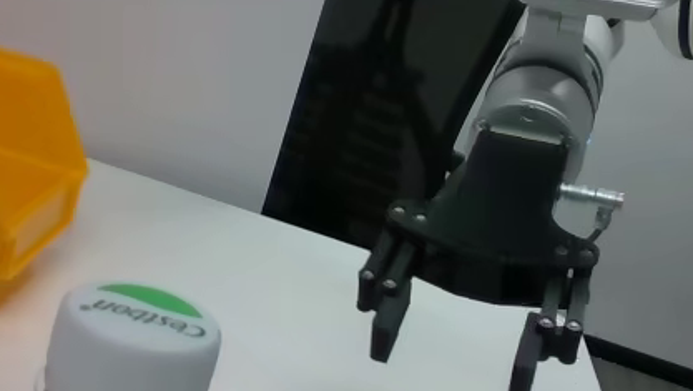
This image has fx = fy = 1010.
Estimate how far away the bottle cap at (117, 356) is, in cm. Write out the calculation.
True size: about 3.1 cm
Edge pixels: (50, 341), (210, 379)
Size in pixels = sqrt((210 - 50)^2 + (379 - 341)^2) = 164 px
Distance = focal length * true size / size in pixels = 1010 * 3.1 / 164 = 19.1 cm
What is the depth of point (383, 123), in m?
1.71
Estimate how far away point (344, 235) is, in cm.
172.9
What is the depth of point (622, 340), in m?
2.70
